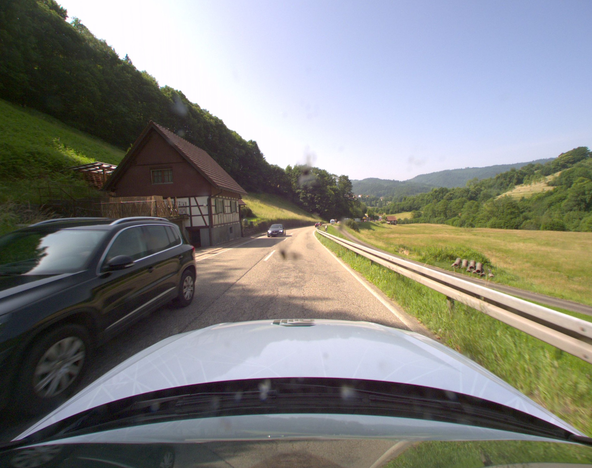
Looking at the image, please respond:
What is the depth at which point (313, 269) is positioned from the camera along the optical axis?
8.44 meters

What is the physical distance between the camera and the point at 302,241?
21301mm

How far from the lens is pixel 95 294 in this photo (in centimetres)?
267

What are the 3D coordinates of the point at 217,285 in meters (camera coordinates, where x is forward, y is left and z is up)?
(6.24, 1.91, -1.25)

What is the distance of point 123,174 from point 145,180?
5.13 ft

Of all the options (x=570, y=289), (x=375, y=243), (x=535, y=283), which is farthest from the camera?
(x=375, y=243)

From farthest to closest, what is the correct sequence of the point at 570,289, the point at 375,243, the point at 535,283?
the point at 375,243 > the point at 535,283 > the point at 570,289

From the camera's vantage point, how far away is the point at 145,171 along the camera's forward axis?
1715 centimetres

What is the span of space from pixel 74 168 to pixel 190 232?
1878 cm

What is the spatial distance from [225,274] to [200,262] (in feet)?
7.19

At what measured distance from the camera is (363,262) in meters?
8.16

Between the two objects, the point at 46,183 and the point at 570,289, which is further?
the point at 570,289

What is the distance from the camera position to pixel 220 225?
19.0 metres

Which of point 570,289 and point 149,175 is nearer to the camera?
point 149,175

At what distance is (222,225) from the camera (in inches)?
778

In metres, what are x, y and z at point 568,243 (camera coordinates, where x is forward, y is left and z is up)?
(71.26, -73.76, -2.52)

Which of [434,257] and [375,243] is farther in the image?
[375,243]

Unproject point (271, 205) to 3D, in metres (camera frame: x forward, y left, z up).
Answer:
(79.05, 7.91, 8.79)

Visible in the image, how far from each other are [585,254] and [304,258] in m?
69.2

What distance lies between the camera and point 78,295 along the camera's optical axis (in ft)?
8.35

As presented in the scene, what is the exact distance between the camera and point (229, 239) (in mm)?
21040

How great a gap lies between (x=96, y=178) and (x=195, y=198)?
8.34 meters

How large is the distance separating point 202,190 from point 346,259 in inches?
460
